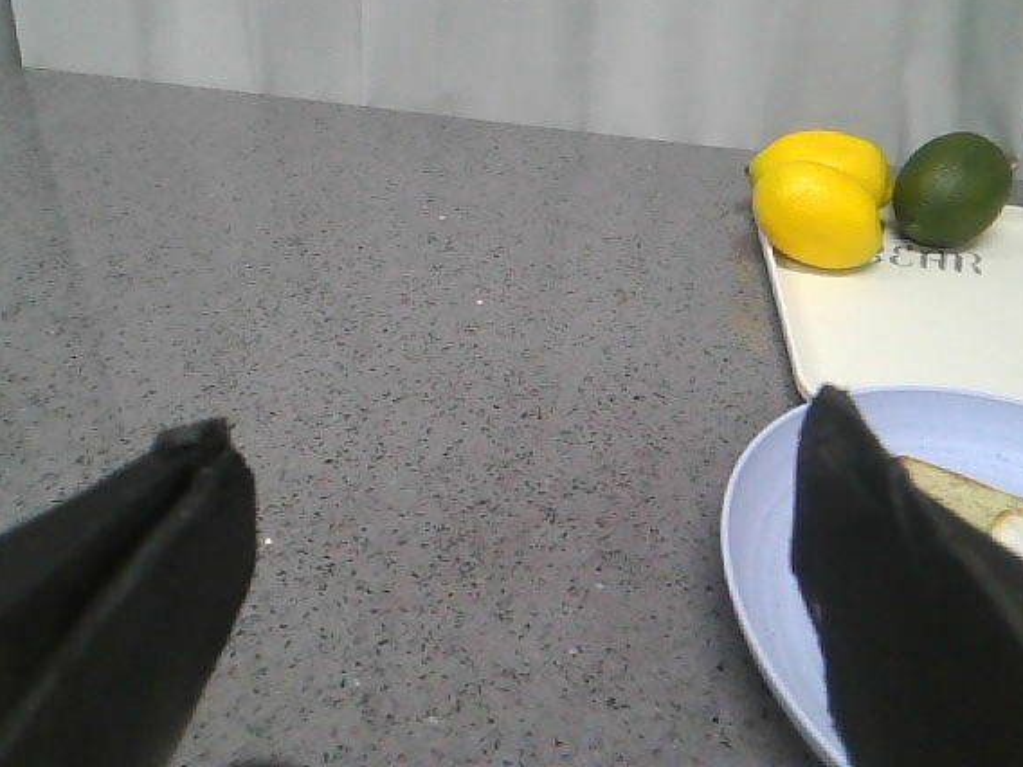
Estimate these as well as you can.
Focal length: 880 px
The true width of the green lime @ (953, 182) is 6.3 cm.
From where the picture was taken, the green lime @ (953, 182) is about 54.7 cm away.
